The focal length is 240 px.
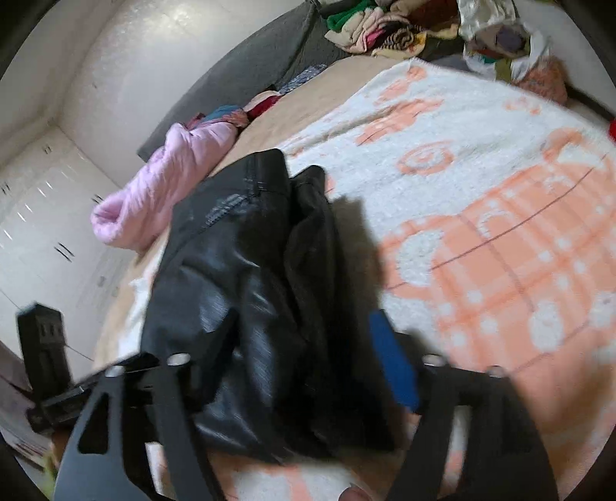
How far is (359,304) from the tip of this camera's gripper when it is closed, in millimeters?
49

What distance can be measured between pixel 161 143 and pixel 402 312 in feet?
8.00

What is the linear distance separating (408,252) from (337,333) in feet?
0.25

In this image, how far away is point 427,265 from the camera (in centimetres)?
14.5

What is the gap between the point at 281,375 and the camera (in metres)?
0.09

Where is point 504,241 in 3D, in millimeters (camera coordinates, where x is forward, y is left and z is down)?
(114, -129, -8)

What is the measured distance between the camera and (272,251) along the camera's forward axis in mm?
134

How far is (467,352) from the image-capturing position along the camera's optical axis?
9.7 cm

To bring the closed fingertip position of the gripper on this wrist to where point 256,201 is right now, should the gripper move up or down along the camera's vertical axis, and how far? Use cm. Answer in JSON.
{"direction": "up", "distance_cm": 7.1}

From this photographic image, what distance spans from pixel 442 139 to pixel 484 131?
0.05 m

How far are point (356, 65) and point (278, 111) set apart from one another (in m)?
0.43

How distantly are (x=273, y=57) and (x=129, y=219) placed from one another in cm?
151.0

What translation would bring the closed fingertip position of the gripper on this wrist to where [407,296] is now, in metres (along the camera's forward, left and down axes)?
(0.012, -0.064, -0.009)

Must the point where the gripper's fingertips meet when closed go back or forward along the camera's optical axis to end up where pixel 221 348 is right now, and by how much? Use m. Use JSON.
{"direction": "back", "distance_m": 0.048}

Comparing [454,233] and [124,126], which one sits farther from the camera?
[124,126]

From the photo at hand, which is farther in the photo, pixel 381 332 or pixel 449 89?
pixel 449 89

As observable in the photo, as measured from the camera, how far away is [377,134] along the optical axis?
29.1 cm

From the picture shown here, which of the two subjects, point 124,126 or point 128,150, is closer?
point 124,126

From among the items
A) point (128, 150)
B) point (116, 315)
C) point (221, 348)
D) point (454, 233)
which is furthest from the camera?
point (128, 150)

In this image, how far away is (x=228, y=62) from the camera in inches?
53.09

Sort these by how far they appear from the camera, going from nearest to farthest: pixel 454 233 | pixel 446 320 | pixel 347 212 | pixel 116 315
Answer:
1. pixel 446 320
2. pixel 454 233
3. pixel 347 212
4. pixel 116 315

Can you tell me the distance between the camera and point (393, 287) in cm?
15.3

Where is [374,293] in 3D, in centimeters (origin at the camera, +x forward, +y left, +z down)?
(15.9, -4.8, 2.8)

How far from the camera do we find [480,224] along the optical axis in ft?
0.43

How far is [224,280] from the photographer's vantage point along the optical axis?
12.6cm

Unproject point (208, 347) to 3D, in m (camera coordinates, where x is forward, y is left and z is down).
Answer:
(0.076, 0.036, 0.034)

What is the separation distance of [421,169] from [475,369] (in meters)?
0.18
